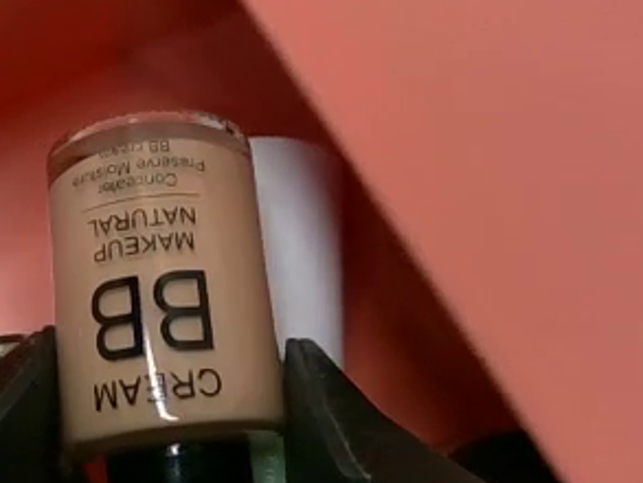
- estimated depth of point [174, 150]: 13.1 centimeters
- point [82, 253] camera depth: 12.7 centimeters
- point [554, 231] camera depth: 13.7 centimeters
- point [119, 337] observed depth: 12.2 centimeters
- camera-to-point [569, 198] distance: 14.0 centimeters
- distance from camera to point [95, 416]: 12.0 centimeters
- point-to-point distance point [440, 240]–point [569, 198]: 2.4 centimeters
